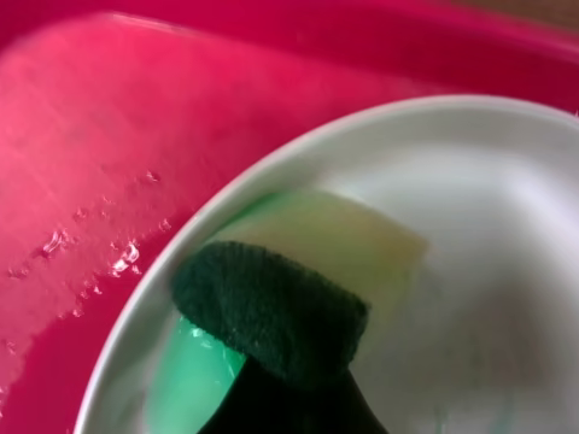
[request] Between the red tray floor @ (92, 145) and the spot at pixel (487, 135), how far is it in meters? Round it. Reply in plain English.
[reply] Roughly 0.11 m in a straight line.
